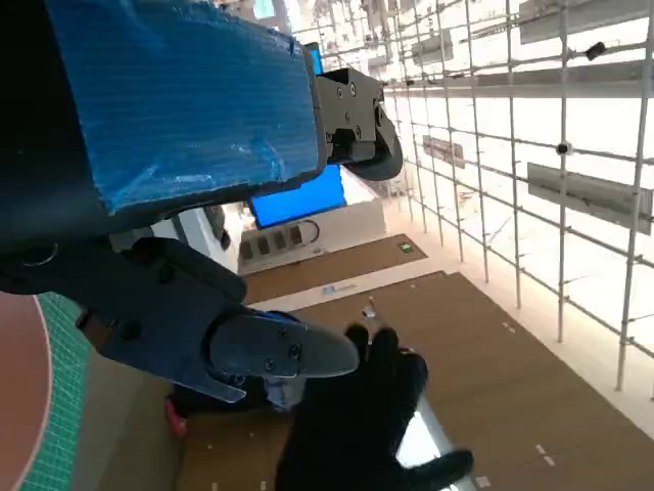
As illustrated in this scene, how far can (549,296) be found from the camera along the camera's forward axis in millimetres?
3546

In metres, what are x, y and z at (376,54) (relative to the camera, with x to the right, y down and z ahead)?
(0.627, -2.384, 4.917)

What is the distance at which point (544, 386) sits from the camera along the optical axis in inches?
101.17

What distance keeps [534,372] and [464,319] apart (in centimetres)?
73.4

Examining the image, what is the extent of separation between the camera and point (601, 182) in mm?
2919

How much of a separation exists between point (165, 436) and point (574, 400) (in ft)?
8.059

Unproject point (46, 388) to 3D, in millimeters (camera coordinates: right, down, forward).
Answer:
(-203, 101, 288)

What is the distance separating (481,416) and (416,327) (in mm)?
987

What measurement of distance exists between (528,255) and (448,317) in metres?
1.074

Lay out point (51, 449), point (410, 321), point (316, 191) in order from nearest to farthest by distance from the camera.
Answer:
point (51, 449) < point (316, 191) < point (410, 321)

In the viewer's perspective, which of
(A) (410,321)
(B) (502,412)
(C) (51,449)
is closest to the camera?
(C) (51,449)

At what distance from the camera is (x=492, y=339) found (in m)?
3.043

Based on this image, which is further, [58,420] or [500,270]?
[500,270]

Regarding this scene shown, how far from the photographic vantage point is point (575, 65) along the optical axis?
281.2 cm

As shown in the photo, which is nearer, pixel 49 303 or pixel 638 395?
pixel 49 303

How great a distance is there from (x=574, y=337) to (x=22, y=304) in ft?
11.895

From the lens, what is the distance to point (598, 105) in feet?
9.153

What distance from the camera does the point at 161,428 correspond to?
2.239 meters

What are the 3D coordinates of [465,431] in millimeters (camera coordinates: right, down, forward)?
(832, 1088, 2369)

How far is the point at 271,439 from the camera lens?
251.0cm

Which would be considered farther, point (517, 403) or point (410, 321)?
point (410, 321)

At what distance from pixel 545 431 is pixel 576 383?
1.591 ft

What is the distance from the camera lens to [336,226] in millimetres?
5188
